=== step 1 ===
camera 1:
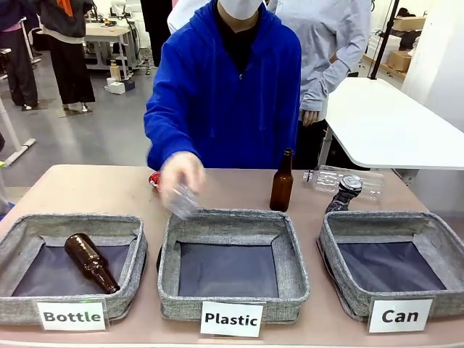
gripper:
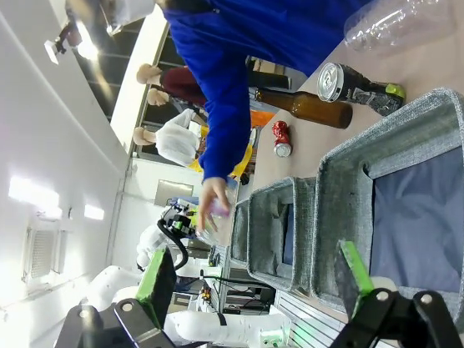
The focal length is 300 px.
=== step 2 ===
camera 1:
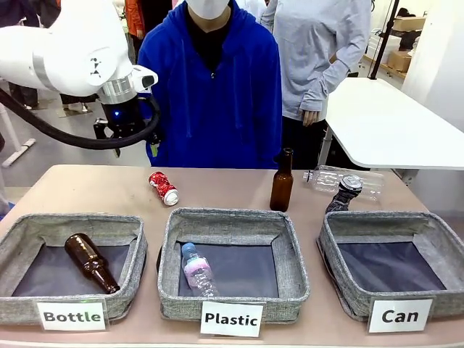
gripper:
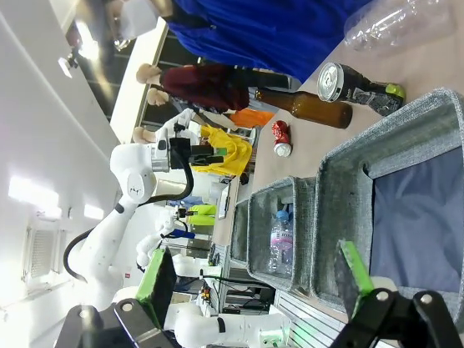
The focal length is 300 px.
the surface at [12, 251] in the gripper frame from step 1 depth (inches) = 83.3
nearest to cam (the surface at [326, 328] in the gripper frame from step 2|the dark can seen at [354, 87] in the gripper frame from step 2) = dark can seen at [354, 87] in the gripper frame from step 2
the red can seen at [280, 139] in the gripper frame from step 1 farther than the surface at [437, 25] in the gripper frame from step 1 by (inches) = 23.0
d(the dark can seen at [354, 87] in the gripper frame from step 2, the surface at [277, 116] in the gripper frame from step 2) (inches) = 29.4
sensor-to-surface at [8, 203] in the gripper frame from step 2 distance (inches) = 81.5
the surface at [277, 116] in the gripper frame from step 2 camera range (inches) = 43.8
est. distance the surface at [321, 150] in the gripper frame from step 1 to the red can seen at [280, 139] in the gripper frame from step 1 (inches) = 9.1
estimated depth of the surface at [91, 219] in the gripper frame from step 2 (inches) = 164.7
